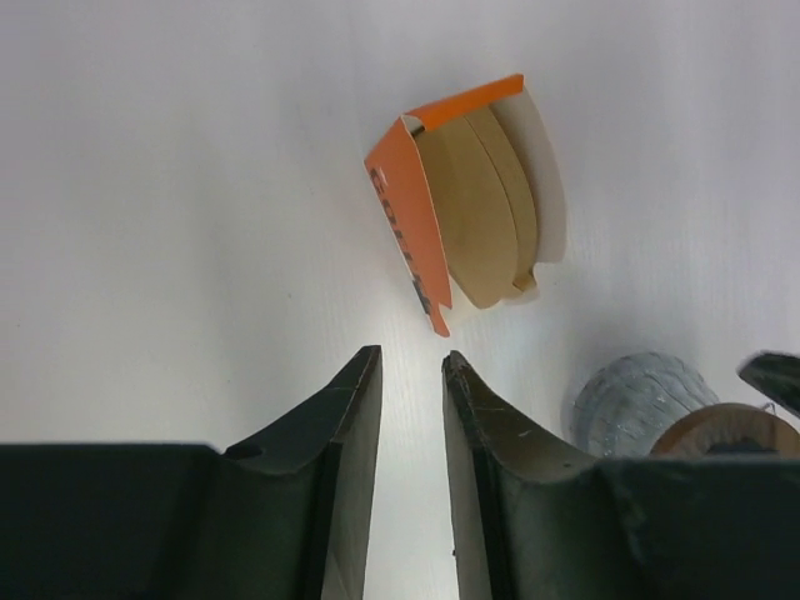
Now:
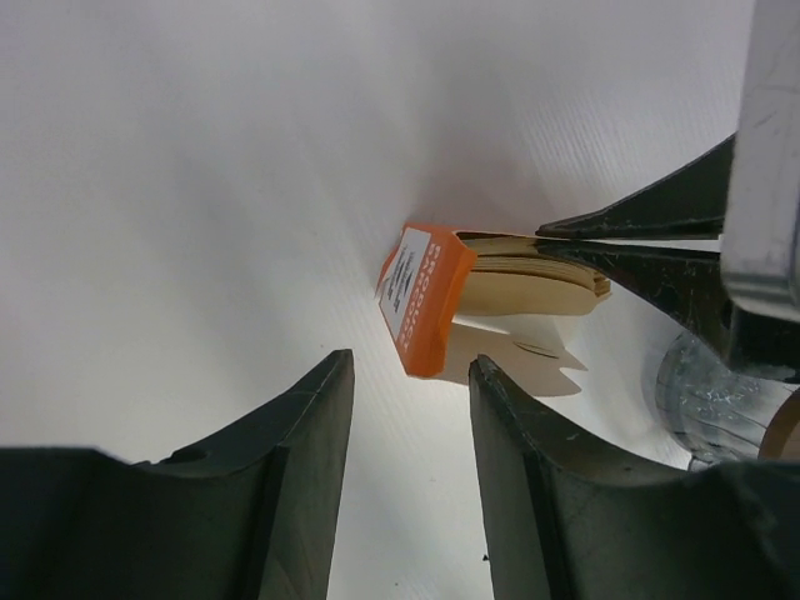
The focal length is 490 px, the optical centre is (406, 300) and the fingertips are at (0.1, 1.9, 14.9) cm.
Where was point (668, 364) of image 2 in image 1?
[587, 392]
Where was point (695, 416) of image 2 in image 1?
[600, 440]
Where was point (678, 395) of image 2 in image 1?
[590, 419]
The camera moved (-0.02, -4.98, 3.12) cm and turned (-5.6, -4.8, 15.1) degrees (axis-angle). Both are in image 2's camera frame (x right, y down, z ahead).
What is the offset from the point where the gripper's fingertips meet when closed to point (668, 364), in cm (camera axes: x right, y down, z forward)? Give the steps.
Match in image 1: (587, 392)
Lens distortion: small
Corrected for the turn = (587, 392) rotated by (5.6, 4.8, -15.1) degrees = (645, 289)
Disparity in y = 289 - 364 = -75 px
Pixels from centre = 289 - 300 = -11 px
Depth = (focal length · move down - pixels from centre · move ahead) / disparity = (490 · (-4.98) - (-11) · 3.12) / (-75) = (-2440.2 - (-34.32)) / (-75) = -2405.88 / (-75) = 32.1 cm
Right of the camera = (x - centre x) · depth / focal length = (668 - 406) · 32.1 / 490 = 17.2 cm
Down from the camera = (y - centre y) · depth / focal length = (364 - 300) · 32.1 / 490 = 4.2 cm
Offset = (right, down, depth) - fingertips = (17.2, 4.2, 32.1) - (0.1, 1.9, 14.9) = (17.1, 2.3, 17.2) cm
Would the fingertips close on that exact spot? no
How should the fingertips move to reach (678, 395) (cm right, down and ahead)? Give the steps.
Match in image 1: (590, 419)
Lens distortion: small
Corrected for the turn = (590, 419) rotated by (5.6, 4.8, -15.1) degrees = (654, 315)
Disparity in y = 315 - 395 = -80 px
Pixels from centre = 315 - 300 = 15 px
Depth = (focal length · move down - pixels from centre · move ahead) / disparity = (490 · (-4.98) - 15 · 3.12) / (-80) = (-2440.2 - 46.8) / (-80) = -2487 / (-80) = 31.1 cm
Right of the camera ≈ 17.4 cm
Down from the camera ≈ 6.1 cm
Offset = (right, down, depth) - fingertips = (17.4, 6.1, 31.1) - (0.1, 1.9, 14.9) = (17.3, 4.2, 16.2) cm
Would the fingertips close on that exact spot? no
